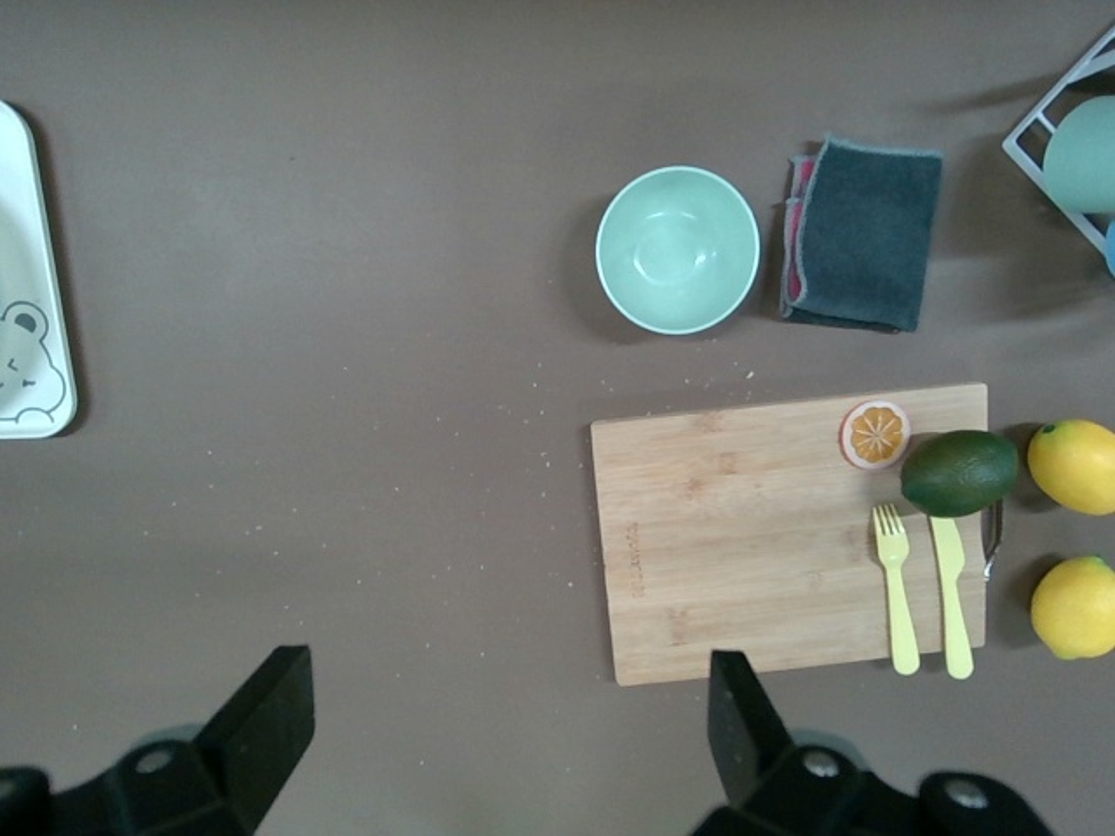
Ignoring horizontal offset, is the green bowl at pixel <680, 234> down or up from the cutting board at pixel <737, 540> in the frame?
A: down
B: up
B
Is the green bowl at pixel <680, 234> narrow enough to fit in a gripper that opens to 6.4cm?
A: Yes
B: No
B
